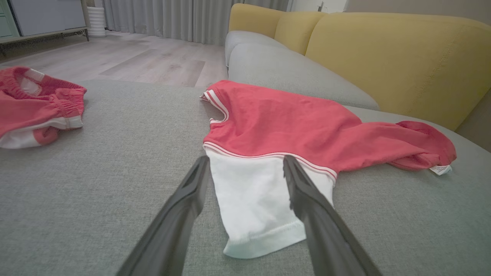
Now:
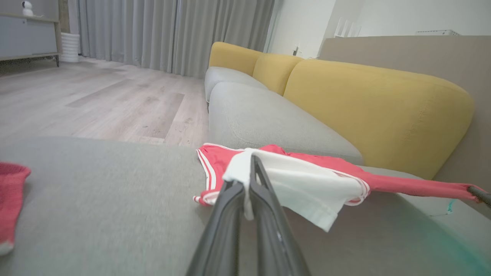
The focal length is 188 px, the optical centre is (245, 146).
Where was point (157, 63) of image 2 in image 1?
[178, 32]
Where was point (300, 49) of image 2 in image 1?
[326, 4]
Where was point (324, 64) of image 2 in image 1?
[348, 15]
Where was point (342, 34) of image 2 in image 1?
out of view
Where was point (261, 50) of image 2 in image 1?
[284, 9]
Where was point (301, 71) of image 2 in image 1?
[324, 26]
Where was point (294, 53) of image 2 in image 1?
[319, 9]
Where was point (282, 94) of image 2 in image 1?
[304, 54]
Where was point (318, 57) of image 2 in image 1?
[344, 11]
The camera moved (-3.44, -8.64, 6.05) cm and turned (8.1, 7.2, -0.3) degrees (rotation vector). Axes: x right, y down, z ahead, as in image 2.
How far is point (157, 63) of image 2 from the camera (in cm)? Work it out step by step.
Same point in image 1: (178, 32)
Lens distortion: small
Corrected for the turn = (178, 32) rotated by (-8.1, -7.2, 0.3) degrees = (157, 61)
Parallax in y = 61 - 63 = -2 px, too small to triangulate
Depth by eye ≈ 325.4 cm
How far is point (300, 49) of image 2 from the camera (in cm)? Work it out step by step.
Same point in image 1: (326, 4)
Lens distortion: small
Corrected for the turn = (326, 4) rotated by (-8.1, -7.2, 0.3) degrees = (294, 47)
Parallax in x = 294 - 300 = -6 px, too small to triangulate
Depth by eye ≈ 210.5 cm
